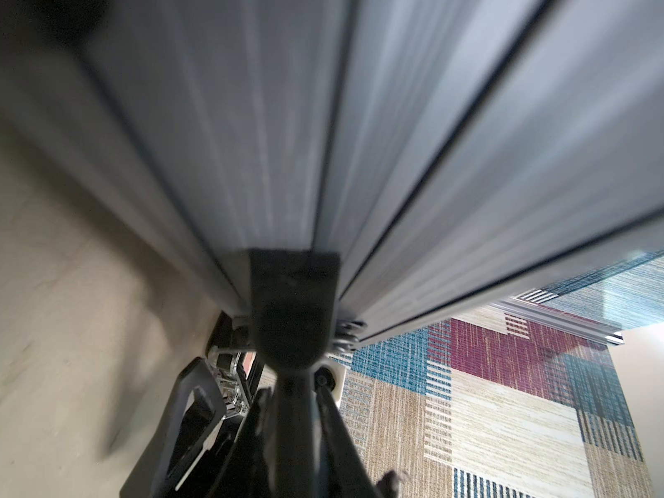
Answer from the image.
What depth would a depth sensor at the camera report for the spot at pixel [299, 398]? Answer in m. Approximately 0.063 metres.
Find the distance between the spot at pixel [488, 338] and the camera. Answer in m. Approximately 0.810 metres.
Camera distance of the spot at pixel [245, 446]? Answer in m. Approximately 0.061 metres.
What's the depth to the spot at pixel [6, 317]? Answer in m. Approximately 0.075 metres.
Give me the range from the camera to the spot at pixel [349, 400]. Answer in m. Approximately 0.700 metres.
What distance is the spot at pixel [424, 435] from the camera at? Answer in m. Approximately 0.692 metres.
